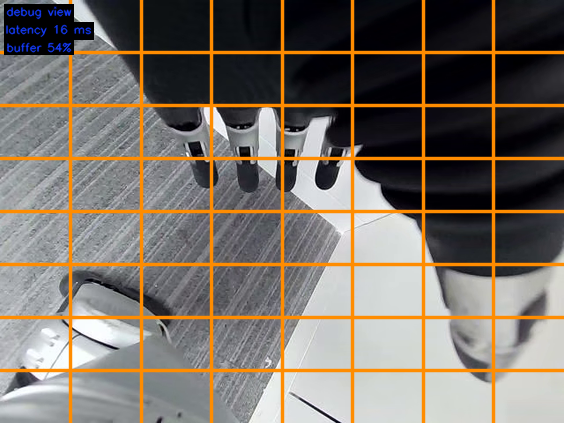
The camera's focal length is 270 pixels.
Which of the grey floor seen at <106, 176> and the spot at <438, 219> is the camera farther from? The grey floor seen at <106, 176>
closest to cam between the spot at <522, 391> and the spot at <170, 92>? The spot at <170, 92>
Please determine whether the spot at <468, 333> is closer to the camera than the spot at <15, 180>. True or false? True
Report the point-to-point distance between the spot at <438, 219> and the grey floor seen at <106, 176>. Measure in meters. 0.621 m
